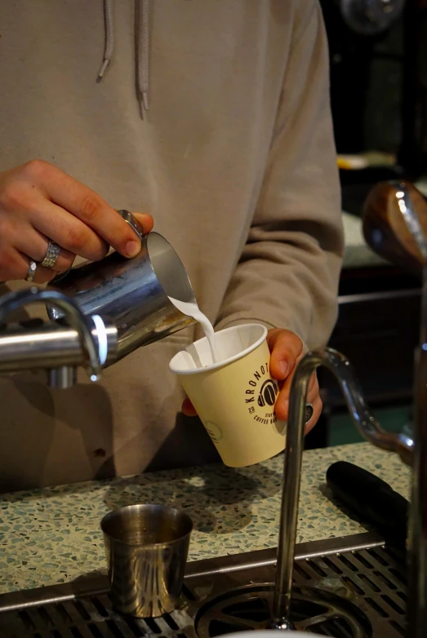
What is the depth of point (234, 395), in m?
1.015
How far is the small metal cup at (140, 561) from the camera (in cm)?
93.7
